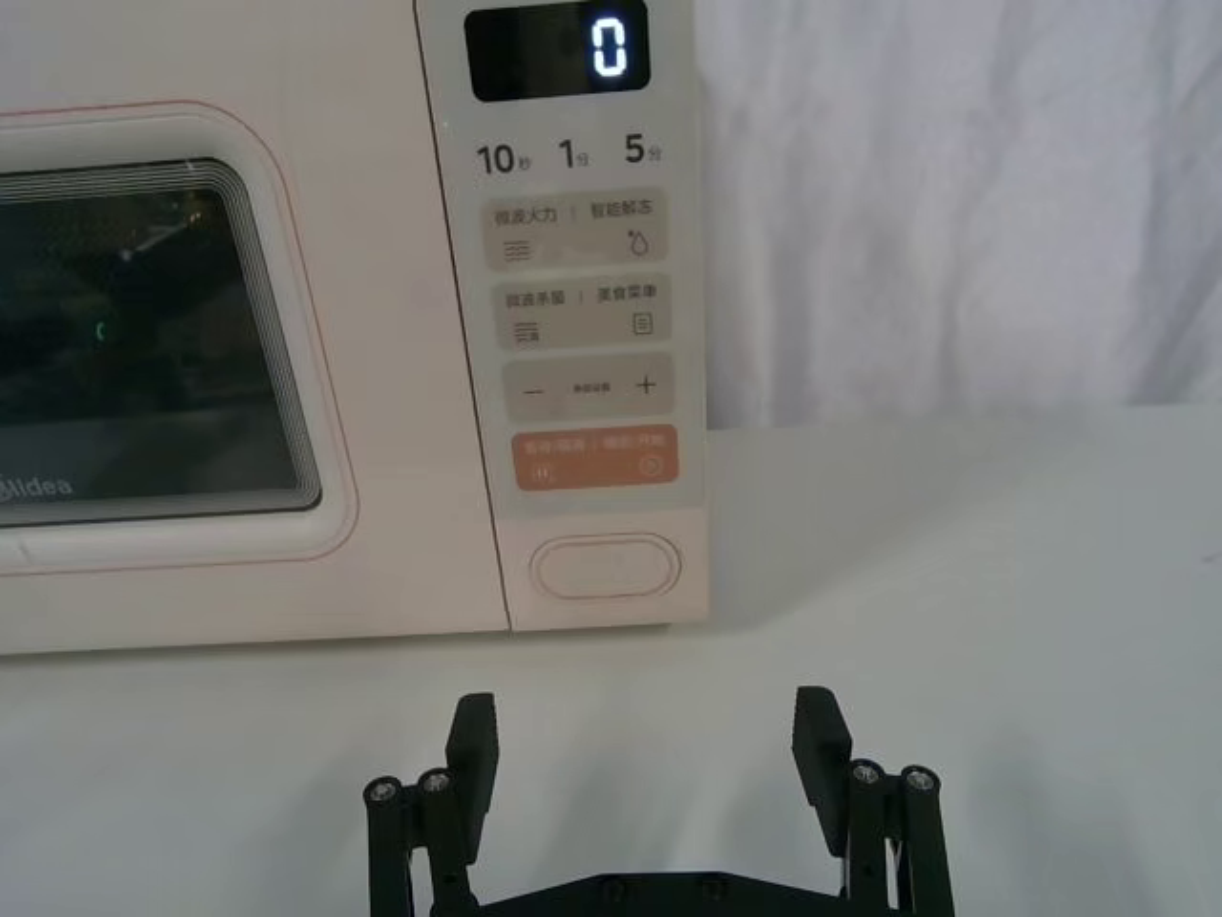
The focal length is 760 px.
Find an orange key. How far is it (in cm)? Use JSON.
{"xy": [596, 461], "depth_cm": 27.3}
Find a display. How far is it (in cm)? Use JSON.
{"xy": [608, 48], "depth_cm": 21.7}
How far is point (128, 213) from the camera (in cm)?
24.3
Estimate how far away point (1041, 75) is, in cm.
48.7
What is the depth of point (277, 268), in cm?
24.8
